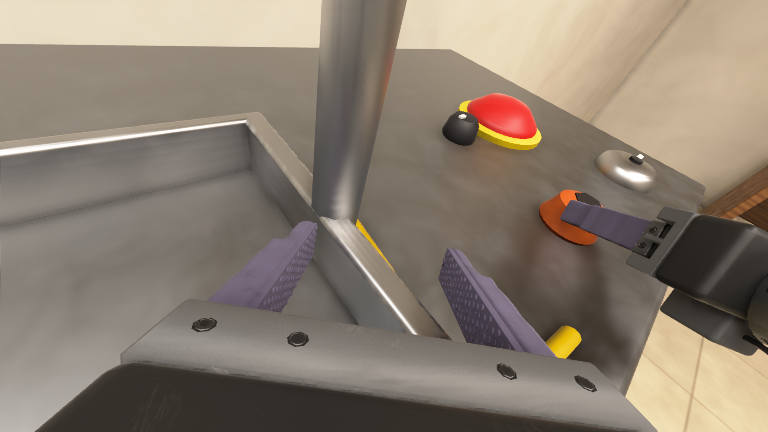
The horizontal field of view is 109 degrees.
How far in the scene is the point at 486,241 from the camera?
29.0cm

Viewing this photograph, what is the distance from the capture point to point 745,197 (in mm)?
2017

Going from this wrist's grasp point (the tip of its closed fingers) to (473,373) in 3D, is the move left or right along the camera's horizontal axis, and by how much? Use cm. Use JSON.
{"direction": "right", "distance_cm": 2.4}

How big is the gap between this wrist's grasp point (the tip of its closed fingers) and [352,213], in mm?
34

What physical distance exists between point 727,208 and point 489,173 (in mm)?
3018

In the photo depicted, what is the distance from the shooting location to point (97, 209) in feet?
0.711

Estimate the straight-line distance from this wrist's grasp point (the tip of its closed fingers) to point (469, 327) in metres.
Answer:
0.075

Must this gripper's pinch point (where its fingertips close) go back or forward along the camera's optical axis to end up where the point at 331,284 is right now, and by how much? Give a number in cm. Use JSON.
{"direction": "forward", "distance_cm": 3.3}

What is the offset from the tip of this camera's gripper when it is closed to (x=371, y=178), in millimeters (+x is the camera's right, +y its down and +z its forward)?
(-12, -67, 136)

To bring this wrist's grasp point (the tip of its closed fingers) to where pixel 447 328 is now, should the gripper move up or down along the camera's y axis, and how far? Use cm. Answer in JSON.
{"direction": "down", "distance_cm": 6.3}

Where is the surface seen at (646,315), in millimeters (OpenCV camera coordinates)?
(255, 97, 268)

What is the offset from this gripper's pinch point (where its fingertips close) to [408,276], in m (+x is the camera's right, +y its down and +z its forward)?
(0.024, 0.028, 0.054)

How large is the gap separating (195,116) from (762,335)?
1.641 feet

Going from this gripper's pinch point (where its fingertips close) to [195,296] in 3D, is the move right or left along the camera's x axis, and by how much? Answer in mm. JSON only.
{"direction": "left", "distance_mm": 126}

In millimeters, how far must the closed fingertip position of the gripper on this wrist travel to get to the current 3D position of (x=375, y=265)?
14

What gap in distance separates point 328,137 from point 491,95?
0.434m

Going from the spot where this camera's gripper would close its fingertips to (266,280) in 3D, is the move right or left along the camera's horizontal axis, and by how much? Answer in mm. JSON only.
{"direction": "left", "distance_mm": 41}

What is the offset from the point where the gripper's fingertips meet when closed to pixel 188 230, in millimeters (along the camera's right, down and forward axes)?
(-154, -12, 38)

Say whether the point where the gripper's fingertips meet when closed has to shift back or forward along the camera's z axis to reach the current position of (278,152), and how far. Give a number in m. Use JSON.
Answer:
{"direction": "forward", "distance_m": 0.043}

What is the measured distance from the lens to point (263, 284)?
100 mm
